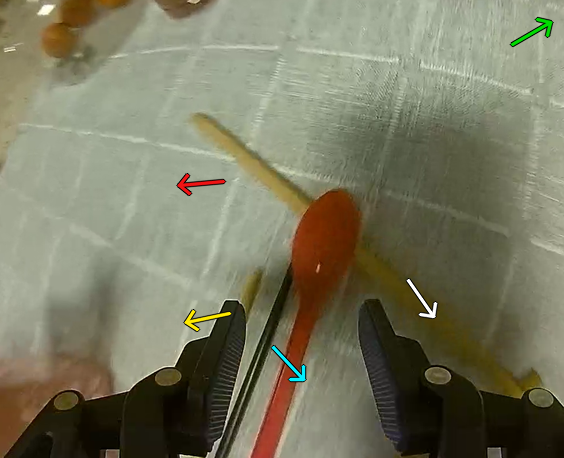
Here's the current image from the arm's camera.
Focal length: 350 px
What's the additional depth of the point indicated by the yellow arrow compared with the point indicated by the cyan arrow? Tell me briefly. 2.7 cm more distance.
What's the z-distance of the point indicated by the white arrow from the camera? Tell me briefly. It's about 13.6 cm away.
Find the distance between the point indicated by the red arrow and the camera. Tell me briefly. It's roughly 19.5 cm from the lens.
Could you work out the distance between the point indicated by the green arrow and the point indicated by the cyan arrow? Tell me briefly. Around 23.2 cm.
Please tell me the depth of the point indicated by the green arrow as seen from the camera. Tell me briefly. Roughly 13.0 cm from the viewpoint.
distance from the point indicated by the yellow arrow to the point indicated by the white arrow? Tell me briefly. Approximately 12.2 cm.
